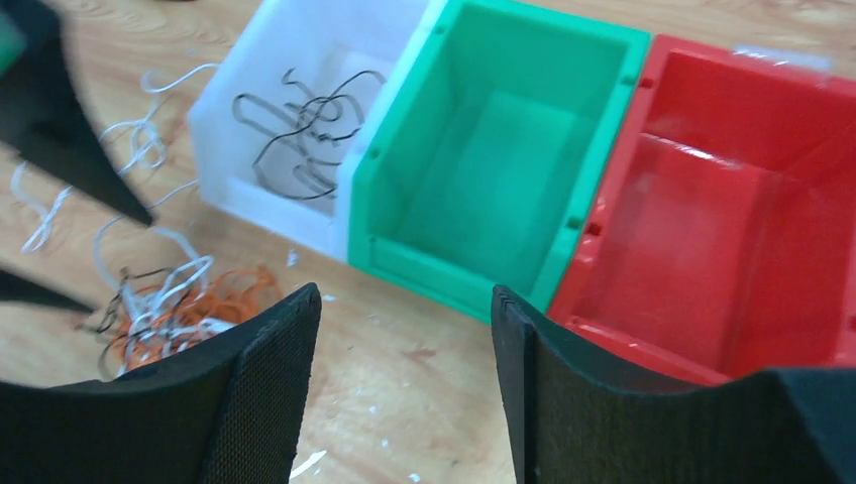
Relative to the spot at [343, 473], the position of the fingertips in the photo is higher.
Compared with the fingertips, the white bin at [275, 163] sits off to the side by 4.3 inches left.
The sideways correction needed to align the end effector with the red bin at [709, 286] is 7.2 inches right.
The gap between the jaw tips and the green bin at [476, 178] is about 7.0 inches.
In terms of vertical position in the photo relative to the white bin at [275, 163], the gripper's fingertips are further down.
